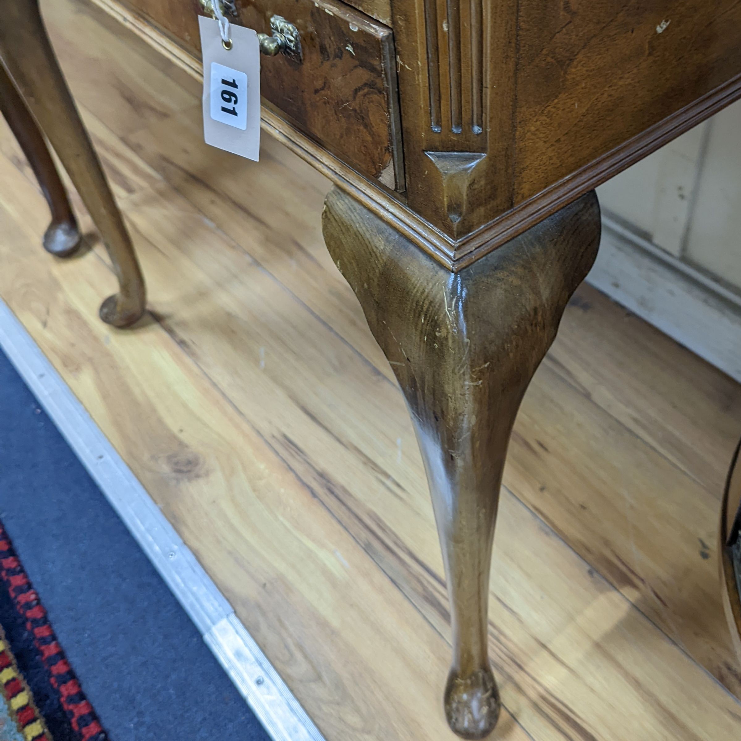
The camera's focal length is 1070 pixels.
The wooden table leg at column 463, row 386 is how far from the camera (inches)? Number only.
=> 25.9
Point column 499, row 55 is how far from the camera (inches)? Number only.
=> 22.8
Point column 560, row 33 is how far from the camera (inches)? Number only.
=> 23.8
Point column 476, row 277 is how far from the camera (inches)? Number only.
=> 25.5
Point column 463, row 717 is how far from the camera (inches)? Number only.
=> 38.8
